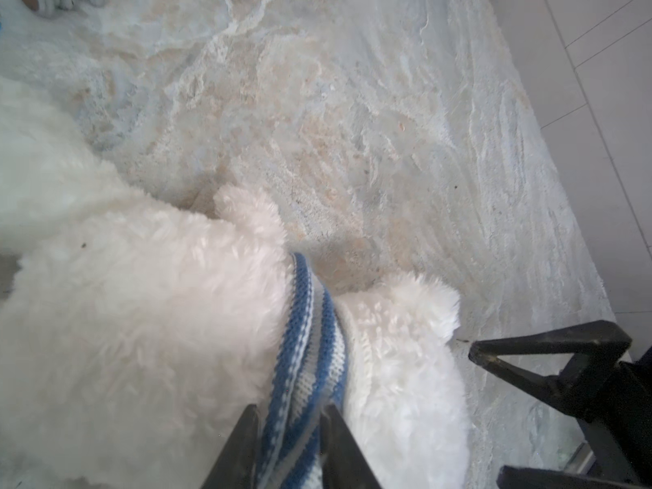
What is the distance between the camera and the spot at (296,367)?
0.099 m.
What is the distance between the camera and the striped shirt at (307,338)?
0.106 m.
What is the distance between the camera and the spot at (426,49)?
0.408 m.
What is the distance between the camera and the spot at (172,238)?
0.105 m.
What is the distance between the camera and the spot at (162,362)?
0.093 m.
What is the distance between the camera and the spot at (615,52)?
0.508 m.
